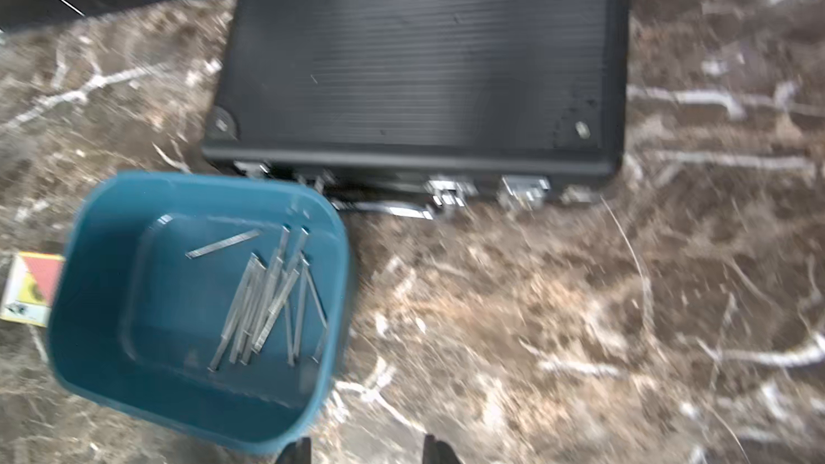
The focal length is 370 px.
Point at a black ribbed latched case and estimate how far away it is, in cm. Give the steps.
Pixel: (427, 48)
Opposite edges: (231, 33), (626, 47)
Span in pixels = sqrt((626 - 231)^2 + (47 - 33)^2) = 395 px
Physical span: about 28.5 cm
Depth = focal length * physical span / span in pixels = 370 * 28.5 / 395 = 26.7 cm
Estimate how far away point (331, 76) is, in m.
0.277
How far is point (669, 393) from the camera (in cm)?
23.3
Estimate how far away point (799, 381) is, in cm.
21.7
